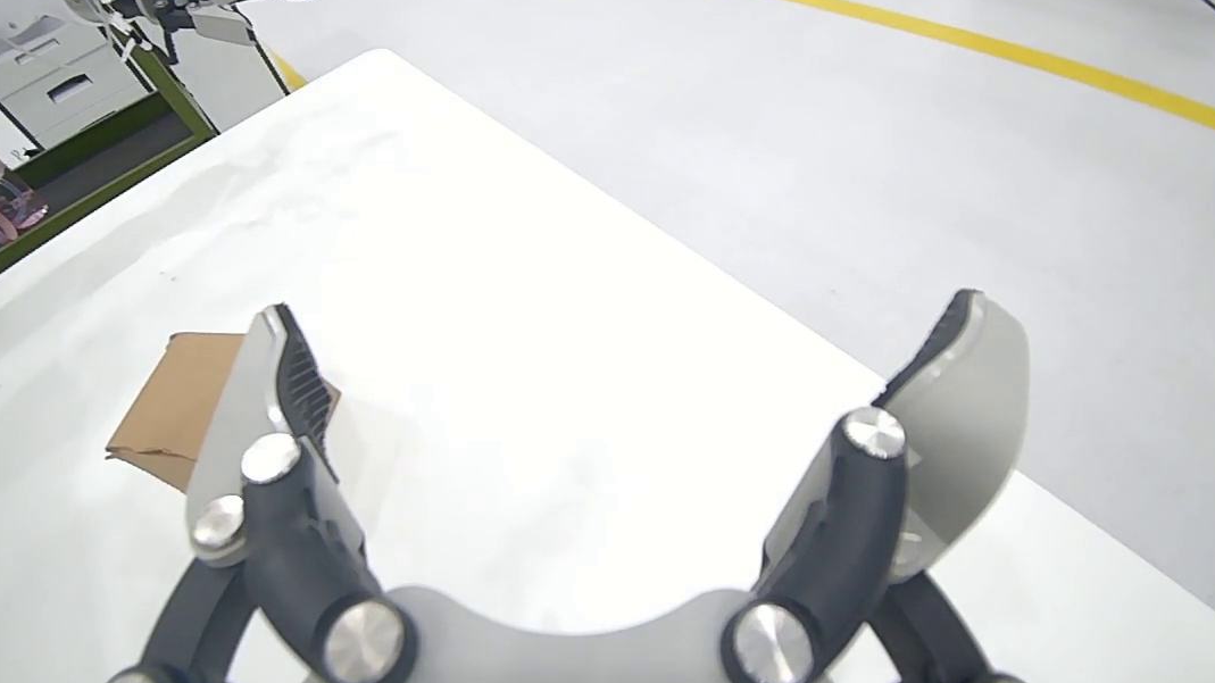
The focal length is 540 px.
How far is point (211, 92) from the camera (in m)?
1.273
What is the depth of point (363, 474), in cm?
34.5
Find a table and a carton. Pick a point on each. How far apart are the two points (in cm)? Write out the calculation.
Table: pixel (452, 206), depth ≈ 49.3 cm
Carton: pixel (171, 398), depth ≈ 31.0 cm
Gap in the image plane ≈ 18.1 cm
Depth gap = 49.3 − 31.0 = 18.3 cm
Total distance = √(gap in the image plane² + depth gap²) = √(18.1² + 18.3²) = 25.7 cm
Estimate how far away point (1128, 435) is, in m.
0.828
